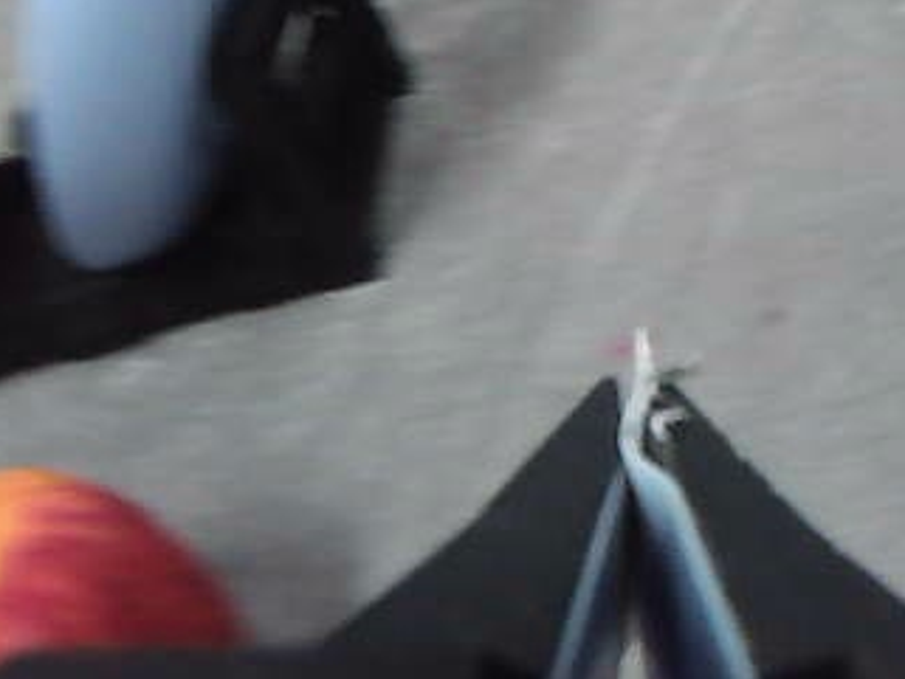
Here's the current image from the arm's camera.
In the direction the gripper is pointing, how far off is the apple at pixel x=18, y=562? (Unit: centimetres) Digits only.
7.2
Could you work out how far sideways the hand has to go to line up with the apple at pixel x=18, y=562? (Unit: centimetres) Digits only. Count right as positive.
-11.1
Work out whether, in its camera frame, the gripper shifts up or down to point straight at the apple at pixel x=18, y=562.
down
